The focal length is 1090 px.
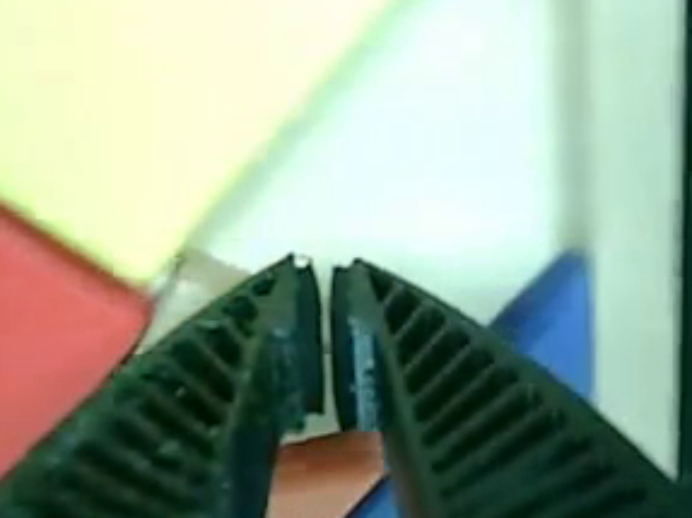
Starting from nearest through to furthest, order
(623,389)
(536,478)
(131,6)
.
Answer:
1. (536,478)
2. (131,6)
3. (623,389)

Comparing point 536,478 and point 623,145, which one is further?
point 623,145

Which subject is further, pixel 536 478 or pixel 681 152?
pixel 681 152

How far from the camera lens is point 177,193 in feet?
0.431

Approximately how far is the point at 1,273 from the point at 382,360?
0.160 ft

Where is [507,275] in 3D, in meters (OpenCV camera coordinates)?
(0.021, 0.002, 0.143)

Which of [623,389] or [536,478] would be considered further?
[623,389]

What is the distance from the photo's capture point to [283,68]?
12.6 cm

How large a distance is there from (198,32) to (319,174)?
0.077 feet

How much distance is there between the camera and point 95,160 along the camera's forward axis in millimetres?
129

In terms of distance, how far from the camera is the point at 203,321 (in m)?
0.118

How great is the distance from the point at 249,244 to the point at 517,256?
3.5 cm

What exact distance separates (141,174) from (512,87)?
0.046 meters

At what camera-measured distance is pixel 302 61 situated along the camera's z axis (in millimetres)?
126

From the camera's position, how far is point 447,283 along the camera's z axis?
0.470 ft

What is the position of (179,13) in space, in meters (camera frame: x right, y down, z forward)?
(-0.019, -0.028, 0.122)

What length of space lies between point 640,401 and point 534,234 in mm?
30

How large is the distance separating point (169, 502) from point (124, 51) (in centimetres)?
5.3

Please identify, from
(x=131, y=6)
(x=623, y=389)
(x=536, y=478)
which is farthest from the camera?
(x=623, y=389)

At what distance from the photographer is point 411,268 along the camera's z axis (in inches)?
5.59

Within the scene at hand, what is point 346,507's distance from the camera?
0.149m

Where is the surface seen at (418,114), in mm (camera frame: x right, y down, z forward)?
(9, -18, 133)

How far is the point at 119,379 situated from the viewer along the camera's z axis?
0.357 ft
